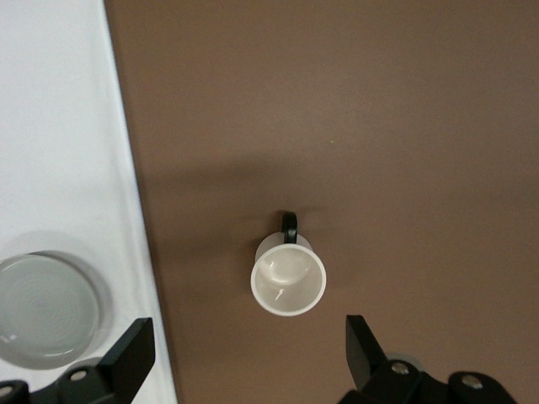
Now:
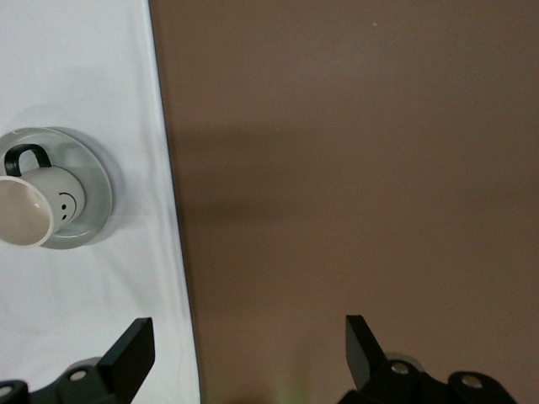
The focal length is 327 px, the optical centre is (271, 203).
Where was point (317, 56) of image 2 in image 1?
[282, 172]
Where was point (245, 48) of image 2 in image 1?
[217, 170]
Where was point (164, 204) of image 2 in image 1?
[150, 315]
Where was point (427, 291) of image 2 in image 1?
hidden
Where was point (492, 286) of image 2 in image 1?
[476, 366]
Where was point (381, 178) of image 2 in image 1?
[354, 273]
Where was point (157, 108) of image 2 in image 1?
[139, 227]
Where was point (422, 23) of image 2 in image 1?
[371, 138]
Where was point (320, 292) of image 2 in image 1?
[309, 387]
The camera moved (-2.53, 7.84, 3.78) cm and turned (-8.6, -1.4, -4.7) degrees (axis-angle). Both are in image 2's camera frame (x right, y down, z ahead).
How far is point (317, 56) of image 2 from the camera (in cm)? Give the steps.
Match in image 1: (282, 172)
Lens distortion: small
With the camera's turn undone = (282, 172) rotated by (8.6, 1.4, 4.7) degrees = (295, 123)
Disparity in y = 123 − 56 = 67 px
Pixels from centre = 123 − 203 = -80 px
Depth = (focal length × move down − pixels from centre × move ahead) / disparity = (327 × 7.84 − (-80) × 3.78) / 67 = (2563.68 − (-302.4)) / 67 = 2866.08 / 67 = 42.8 cm
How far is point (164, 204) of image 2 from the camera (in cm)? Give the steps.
Match in image 1: (150, 315)
Lens distortion: small
With the camera's turn undone = (150, 315) rotated by (8.6, 1.4, 4.7) degrees = (157, 252)
Disparity in y = 252 − 204 = 48 px
Pixels from centre = 252 − 203 = 49 px
Depth = (focal length × move down − pixels from centre × move ahead) / disparity = (327 × 7.84 − 49 × 3.78) / 48 = (2563.68 − 185.22) / 48 = 2378.46 / 48 = 49.6 cm
